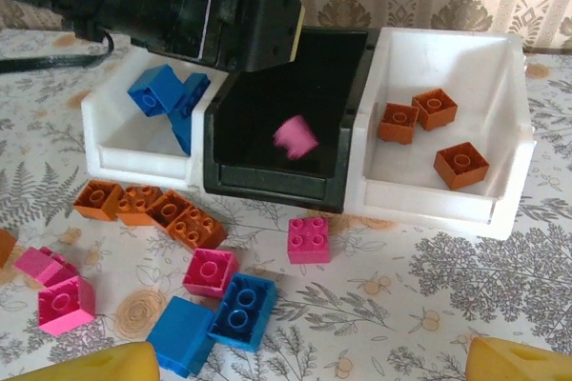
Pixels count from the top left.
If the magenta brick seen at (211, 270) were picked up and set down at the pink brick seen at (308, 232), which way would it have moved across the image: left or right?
Right.
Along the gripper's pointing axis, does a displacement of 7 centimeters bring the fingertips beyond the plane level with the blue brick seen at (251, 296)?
Nope.
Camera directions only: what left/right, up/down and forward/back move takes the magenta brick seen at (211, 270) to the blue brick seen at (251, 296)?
3.3 centimeters right; 1.7 centimeters down; 1.5 centimeters back.
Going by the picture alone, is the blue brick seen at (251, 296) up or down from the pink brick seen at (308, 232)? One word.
Down.
